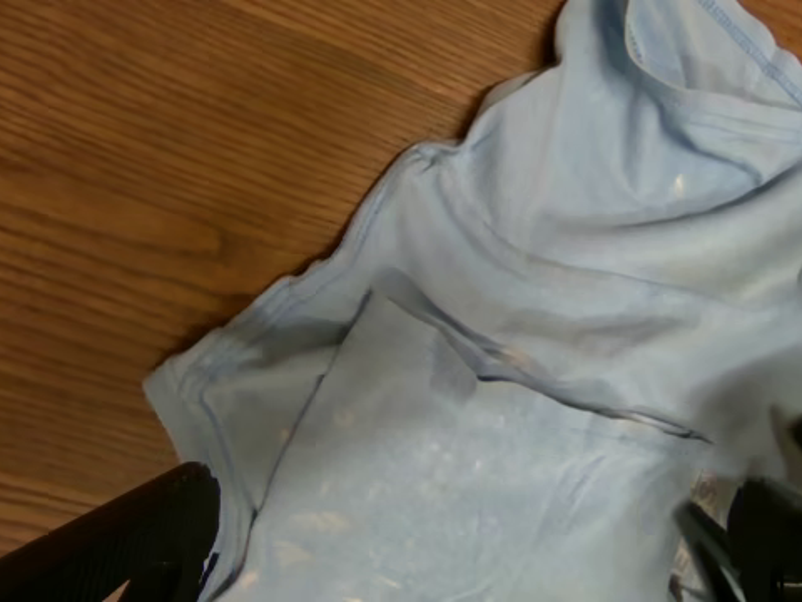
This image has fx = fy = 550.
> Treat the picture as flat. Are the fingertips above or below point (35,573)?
above
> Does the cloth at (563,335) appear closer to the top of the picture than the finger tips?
yes
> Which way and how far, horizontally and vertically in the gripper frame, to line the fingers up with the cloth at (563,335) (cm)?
right 4.1 centimetres / down 5.6 centimetres
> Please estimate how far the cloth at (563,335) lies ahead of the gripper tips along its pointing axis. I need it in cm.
15.6 centimetres
